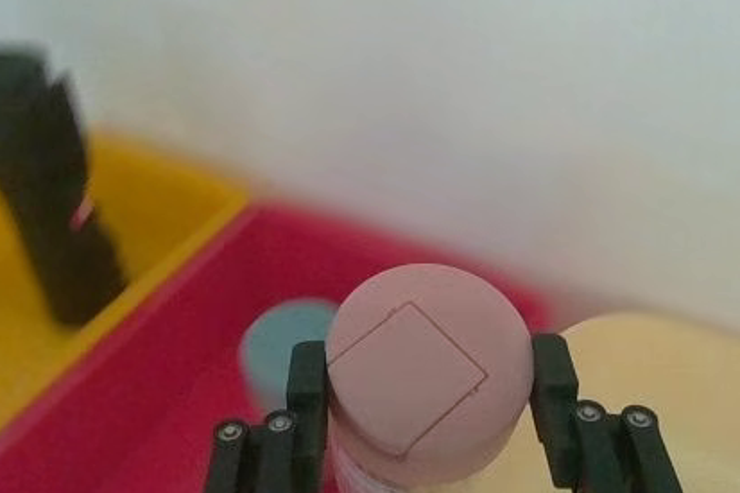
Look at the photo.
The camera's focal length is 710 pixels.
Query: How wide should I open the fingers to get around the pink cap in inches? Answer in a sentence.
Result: I'd estimate 1.9 in.
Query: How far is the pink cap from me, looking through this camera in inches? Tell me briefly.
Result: 6.5 in from the camera.
